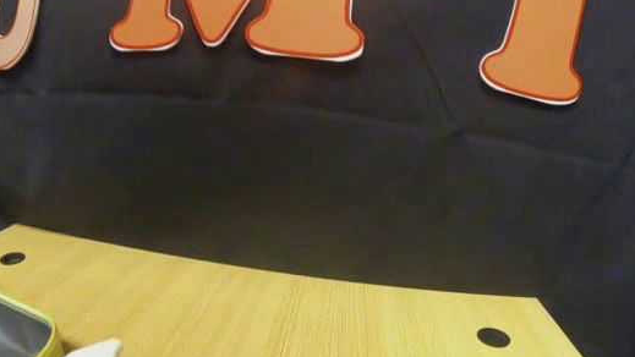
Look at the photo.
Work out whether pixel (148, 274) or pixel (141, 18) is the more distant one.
pixel (148, 274)
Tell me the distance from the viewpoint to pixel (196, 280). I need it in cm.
59
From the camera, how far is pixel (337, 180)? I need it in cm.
54
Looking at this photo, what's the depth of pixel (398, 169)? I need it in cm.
52
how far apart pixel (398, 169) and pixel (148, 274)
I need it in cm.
42
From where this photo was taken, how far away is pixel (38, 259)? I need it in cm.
58
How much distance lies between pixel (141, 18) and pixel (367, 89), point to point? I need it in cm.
32
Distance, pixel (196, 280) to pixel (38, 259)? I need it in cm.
31
